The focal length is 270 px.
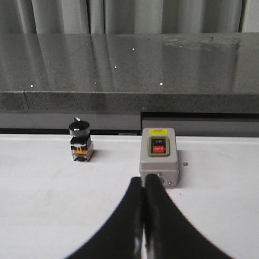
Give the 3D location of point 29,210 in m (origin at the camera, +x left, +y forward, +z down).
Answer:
(0.138, 0.383, 0.112)

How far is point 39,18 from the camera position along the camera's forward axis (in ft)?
3.424

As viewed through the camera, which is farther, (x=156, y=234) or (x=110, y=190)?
(x=110, y=190)

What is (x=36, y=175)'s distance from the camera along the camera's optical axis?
0.447 meters

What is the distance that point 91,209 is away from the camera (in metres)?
0.377

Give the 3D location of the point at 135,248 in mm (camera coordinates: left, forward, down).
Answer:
(-2, 64, 28)

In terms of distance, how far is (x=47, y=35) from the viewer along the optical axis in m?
0.969

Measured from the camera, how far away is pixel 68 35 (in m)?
0.958

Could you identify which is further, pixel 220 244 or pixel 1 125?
pixel 1 125

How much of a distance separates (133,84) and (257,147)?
264mm

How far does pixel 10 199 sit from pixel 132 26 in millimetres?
869

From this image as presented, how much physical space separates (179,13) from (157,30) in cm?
11.3

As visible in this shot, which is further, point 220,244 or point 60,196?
point 60,196

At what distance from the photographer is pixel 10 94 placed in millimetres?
518

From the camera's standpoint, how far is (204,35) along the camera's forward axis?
90.6 centimetres

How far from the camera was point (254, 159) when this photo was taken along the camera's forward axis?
45.2 centimetres

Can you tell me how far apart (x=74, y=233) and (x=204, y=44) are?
0.681m
